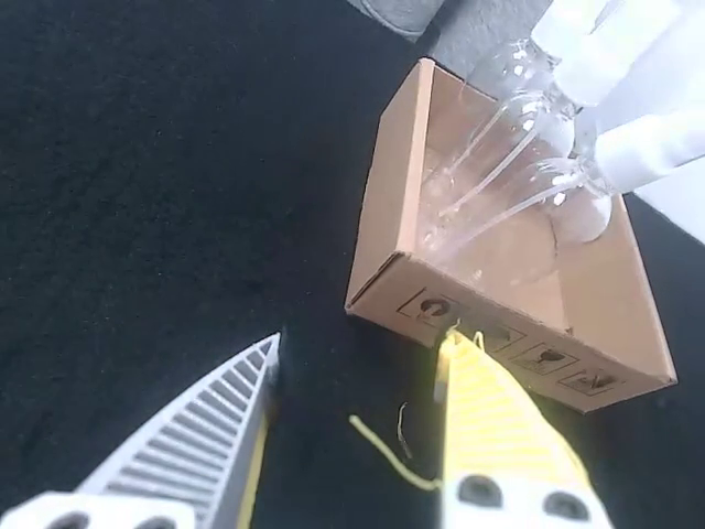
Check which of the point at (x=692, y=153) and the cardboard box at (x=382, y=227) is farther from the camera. The cardboard box at (x=382, y=227)
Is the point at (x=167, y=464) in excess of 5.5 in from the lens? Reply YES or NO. NO
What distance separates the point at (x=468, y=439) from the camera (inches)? 3.6 in
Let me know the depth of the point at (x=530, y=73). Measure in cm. 24.2 cm
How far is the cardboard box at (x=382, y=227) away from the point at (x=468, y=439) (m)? 0.144 m
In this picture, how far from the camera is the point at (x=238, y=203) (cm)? 23.9 cm
